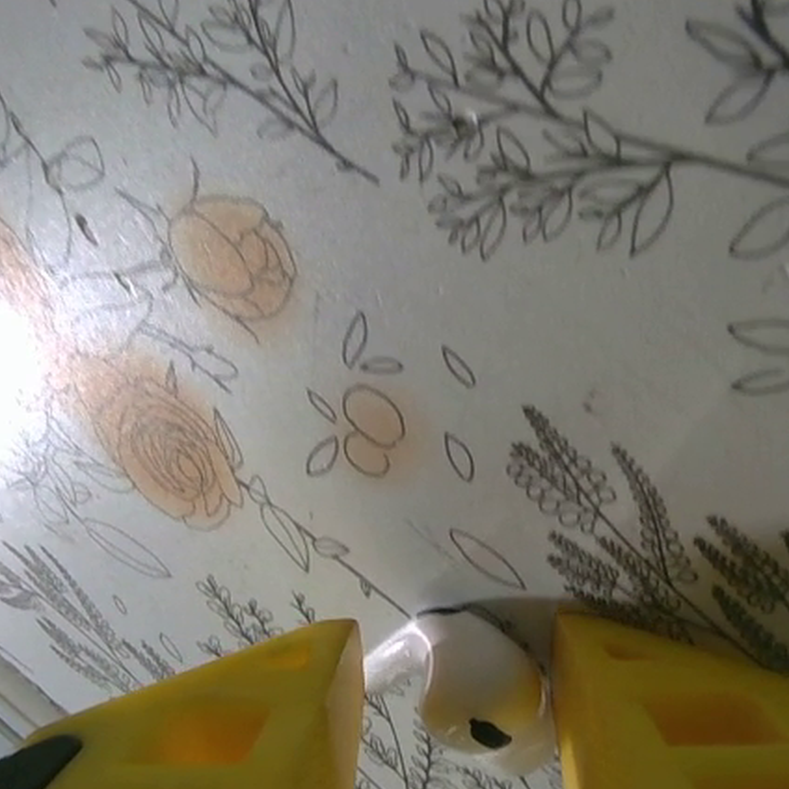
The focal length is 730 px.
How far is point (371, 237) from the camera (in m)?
0.079
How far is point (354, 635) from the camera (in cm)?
8.6
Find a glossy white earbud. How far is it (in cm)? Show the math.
Position in the image: (486, 698)
Endpoints: (437, 737), (506, 638)
Apparent size = √((506 - 437)² + (737 - 638)²) = 121 px
True size ≈ 1.5 cm
Depth = focal length · true size / apparent size = 730 · 1.5 / 121 = 9.0 cm
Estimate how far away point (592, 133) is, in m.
0.064
